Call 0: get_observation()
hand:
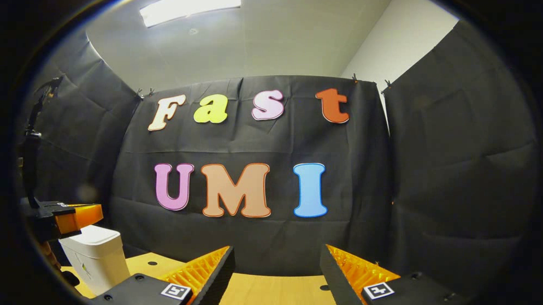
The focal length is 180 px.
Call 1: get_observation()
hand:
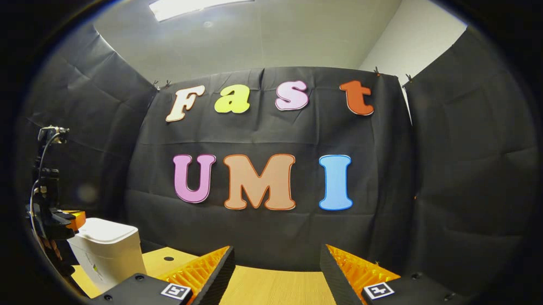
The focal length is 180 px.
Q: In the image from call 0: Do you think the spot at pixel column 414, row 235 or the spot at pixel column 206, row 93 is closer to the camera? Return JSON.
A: {"value": "spot at pixel column 414, row 235"}
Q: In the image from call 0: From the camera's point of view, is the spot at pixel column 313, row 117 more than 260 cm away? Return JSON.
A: {"value": false}
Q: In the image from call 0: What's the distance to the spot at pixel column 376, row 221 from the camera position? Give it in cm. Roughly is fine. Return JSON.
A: {"value_cm": 75}
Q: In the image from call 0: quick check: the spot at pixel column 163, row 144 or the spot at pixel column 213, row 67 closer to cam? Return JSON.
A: {"value": "spot at pixel column 163, row 144"}
